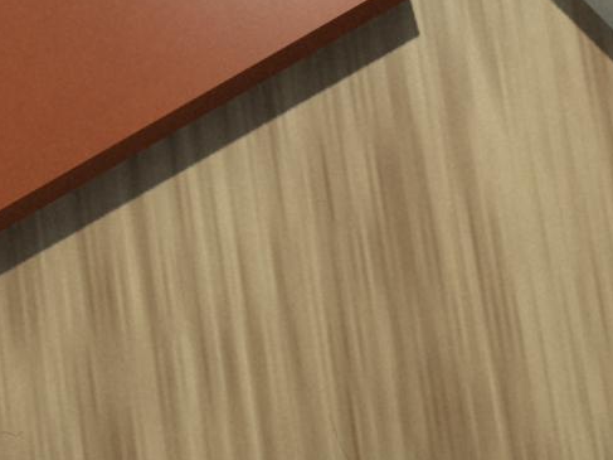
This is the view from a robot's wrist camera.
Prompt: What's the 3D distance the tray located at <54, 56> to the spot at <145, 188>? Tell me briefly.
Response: Estimated: 4.0 centimeters.

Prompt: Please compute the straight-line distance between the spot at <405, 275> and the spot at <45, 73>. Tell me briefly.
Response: Roughly 10.4 centimeters.

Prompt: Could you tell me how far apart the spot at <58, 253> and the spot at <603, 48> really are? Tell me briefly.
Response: About 14.6 centimeters apart.

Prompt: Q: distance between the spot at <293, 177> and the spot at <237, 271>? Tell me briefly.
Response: About 2.7 centimeters apart.

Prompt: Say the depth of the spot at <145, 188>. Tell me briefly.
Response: Looks like 18.7 centimeters.

